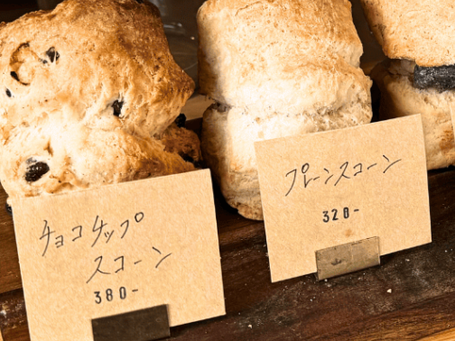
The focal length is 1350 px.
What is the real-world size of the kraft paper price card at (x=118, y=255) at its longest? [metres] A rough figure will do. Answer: 0.07 meters
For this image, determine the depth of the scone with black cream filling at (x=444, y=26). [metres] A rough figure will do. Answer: 0.54 meters
